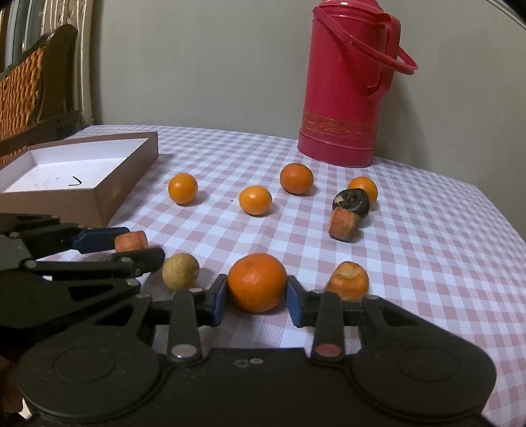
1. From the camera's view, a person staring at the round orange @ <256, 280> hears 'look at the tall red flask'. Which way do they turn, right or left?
right
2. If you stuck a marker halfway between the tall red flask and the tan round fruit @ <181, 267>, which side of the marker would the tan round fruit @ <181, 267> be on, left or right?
left
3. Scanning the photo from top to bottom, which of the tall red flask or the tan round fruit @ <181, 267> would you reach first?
the tall red flask
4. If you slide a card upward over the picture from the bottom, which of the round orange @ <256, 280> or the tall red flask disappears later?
the tall red flask
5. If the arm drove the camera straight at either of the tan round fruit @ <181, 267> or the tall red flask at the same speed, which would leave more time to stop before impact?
the tall red flask
